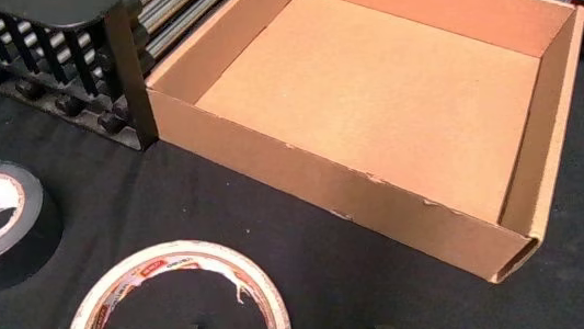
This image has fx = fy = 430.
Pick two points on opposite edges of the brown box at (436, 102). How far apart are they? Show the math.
Actual span ≈ 20.4 cm
Opposite edges: (220, 8), (560, 156)
Span in the image = sqrt((560 - 220)^2 + (156 - 8)^2) = 371 px
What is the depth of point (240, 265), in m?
0.200
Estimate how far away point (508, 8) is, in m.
0.295
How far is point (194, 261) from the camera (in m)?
0.204
